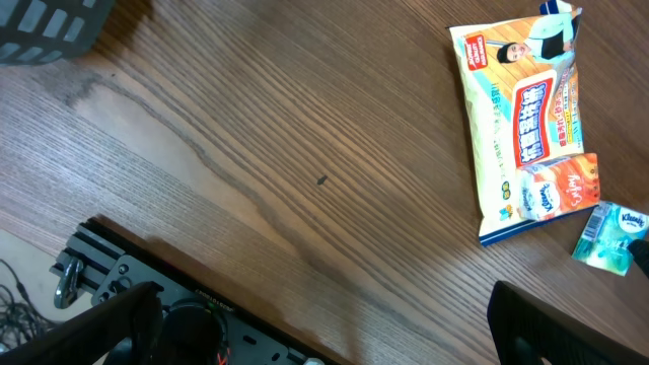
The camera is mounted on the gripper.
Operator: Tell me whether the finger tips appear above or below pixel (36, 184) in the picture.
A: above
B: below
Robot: B
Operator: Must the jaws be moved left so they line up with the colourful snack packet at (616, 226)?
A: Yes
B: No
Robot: B
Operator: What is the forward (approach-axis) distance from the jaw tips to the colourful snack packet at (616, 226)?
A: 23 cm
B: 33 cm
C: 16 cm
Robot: A
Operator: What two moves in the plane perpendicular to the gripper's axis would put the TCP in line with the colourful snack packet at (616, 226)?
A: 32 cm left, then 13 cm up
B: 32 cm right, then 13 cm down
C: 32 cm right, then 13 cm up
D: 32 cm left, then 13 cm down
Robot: B
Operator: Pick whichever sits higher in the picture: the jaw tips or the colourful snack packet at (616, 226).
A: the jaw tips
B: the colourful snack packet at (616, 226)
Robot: B
